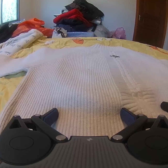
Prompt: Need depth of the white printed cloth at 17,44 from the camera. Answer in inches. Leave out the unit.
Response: 15.0

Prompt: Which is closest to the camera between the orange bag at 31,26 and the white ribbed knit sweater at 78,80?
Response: white ribbed knit sweater

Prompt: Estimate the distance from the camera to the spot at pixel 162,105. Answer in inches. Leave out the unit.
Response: 5.3

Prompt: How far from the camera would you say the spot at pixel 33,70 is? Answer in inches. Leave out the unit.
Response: 8.8

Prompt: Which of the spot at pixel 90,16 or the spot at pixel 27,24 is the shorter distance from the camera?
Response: spot at pixel 27,24

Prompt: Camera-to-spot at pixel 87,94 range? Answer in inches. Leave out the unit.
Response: 6.4

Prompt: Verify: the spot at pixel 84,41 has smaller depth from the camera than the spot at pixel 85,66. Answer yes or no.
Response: No.

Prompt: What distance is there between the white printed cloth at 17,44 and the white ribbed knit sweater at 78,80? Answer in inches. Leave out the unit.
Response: 17.0

